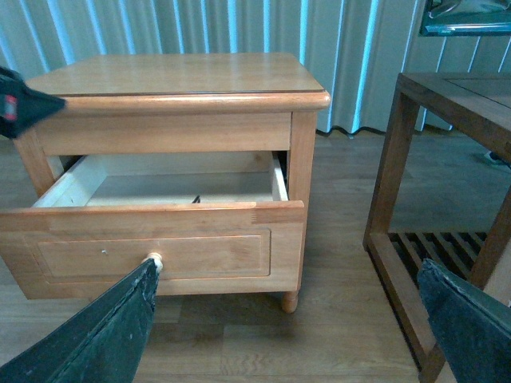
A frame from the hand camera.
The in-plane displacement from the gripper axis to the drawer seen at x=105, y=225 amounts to 18.5 cm left and 14.6 cm down.
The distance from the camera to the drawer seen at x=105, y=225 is 37.0 cm.
